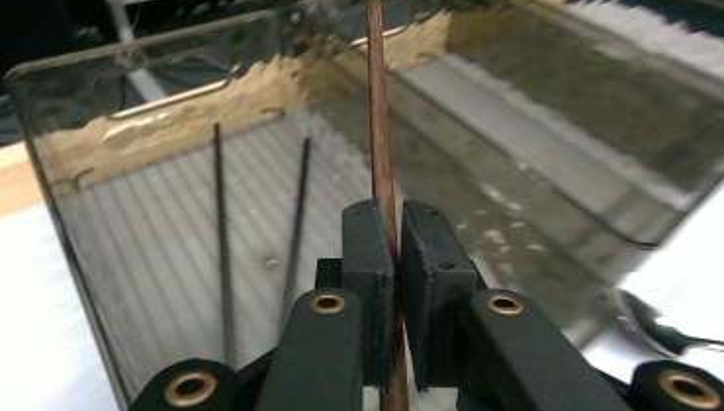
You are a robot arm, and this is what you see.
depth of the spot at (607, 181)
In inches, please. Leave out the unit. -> 12.3
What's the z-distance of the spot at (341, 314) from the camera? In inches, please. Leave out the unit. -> 2.6
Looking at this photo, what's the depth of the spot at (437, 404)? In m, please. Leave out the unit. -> 0.194
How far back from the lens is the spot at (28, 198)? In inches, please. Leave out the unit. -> 10.7
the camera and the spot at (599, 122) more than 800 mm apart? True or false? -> false
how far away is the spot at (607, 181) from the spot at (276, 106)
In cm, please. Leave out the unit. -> 24.9
